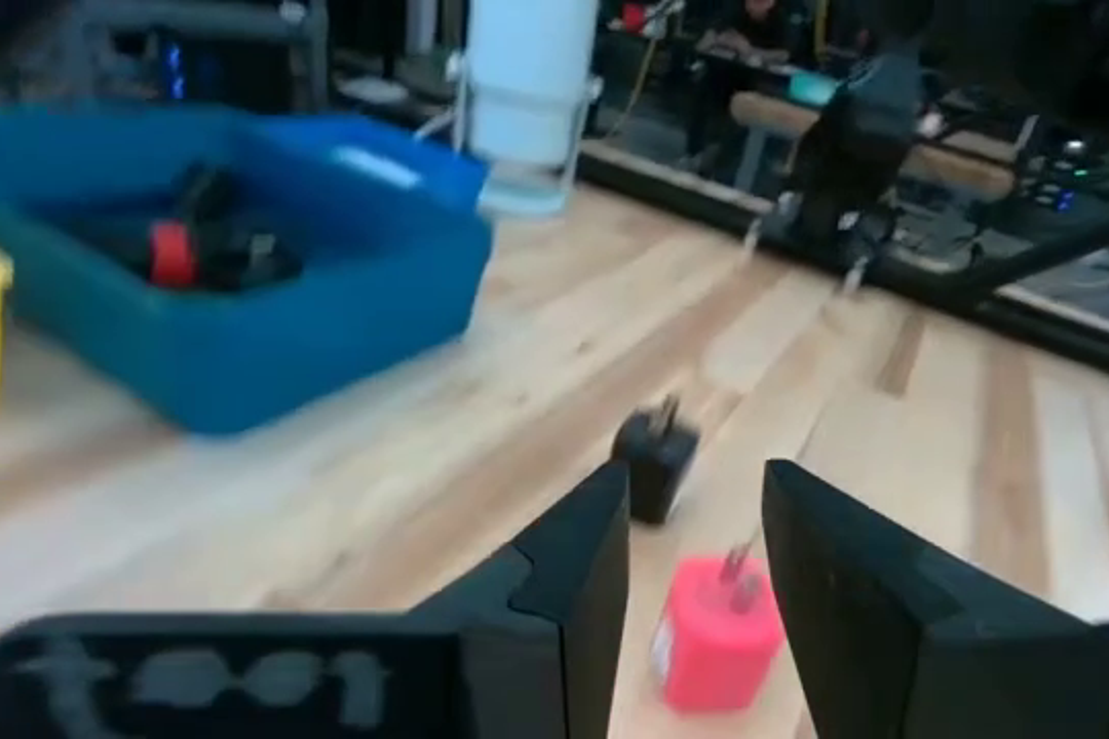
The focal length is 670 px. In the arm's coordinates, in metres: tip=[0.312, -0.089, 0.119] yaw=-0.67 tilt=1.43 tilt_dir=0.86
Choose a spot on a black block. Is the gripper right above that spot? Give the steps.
Black block: at (656, 456)
Where the gripper would land: below the picture
Offset right in the picture ≈ 0.023 m
Offset up in the picture ≈ 0.153 m
Picture right, in the arm's axes = (cos(yaw), sin(yaw)) = (cos(-0.67), sin(-0.67)) = (0.784, -0.621)
Picture up, in the arm's axes = (-sin(yaw), cos(yaw)) = (0.621, 0.784)
Move = offset right × picture right + offset up × picture up = 0.023 × (0.784, -0.621) + 0.153 × (0.621, 0.784) = (0.113, 0.106) m
Goal = tip + move = (0.312, -0.089) + (0.113, 0.106) = (0.425, 0.017) m
Distance to move = √(0.113² + 0.106²) = 0.155 m
Lined up (within 0.02 m)? 0.155 ≥ 0.02, so no
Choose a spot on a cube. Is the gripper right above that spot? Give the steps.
Cube: at (715, 627)
Where the gripper would land: below the picture
Offset right in the picture ≈ 0.042 m
Offset up in the picture ≈ 0.065 m
Picture right, in the arm's axes = (cos(yaw), sin(yaw)) = (cos(-0.67), sin(-0.67)) = (0.784, -0.621)
Picture up, in the arm's axes = (-sin(yaw), cos(yaw)) = (0.621, 0.784)
Move = offset right × picture right + offset up × picture up = 0.042 × (0.784, -0.621) + 0.065 × (0.621, 0.784) = (0.073, 0.025) m
Goal = tip + move = (0.312, -0.089) + (0.073, 0.025) = (0.385, -0.064) m
Distance to move = √(0.073² + 0.025²) = 0.077 m
Lined up (within 0.02 m)? 0.077 ≥ 0.02, so no
